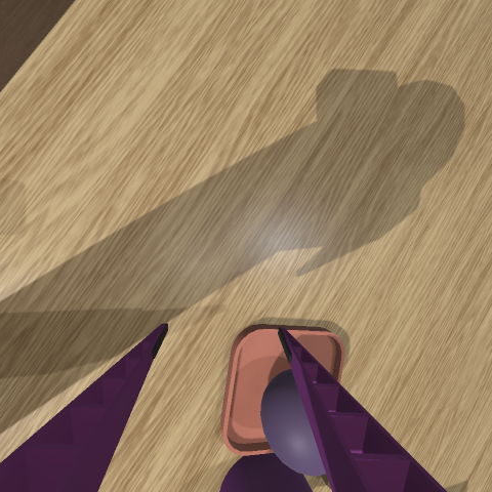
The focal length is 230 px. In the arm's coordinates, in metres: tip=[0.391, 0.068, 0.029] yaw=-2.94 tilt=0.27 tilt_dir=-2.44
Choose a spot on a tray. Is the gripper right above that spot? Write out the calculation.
Tray: pixel (258, 372)
Where the gripper would land: (212, 307)
Offset right in the image ≈ 0.045 m
Offset up in the image ≈ -0.060 m
Image right, in the arm's axes = (cos(yaw), sin(yaw)) = (cos(-2.94), sin(-2.94)) = (-0.980, -0.200)
Image up, in the arm's axes = (-sin(yaw), cos(yaw)) = (0.200, -0.980)
Move = offset right × image right + offset up × image up = 0.045 × (-0.980, -0.200) + (-0.060) × (0.200, -0.980) = (-0.056, 0.050) m
Target = tip + move = (0.391, 0.068) + (-0.056, 0.050) = (0.335, 0.118) m
Distance to move = √((-0.056)² + 0.050²) = 0.075 m
Lined up (within 0.02 m)? 0.075 ≥ 0.02, so no
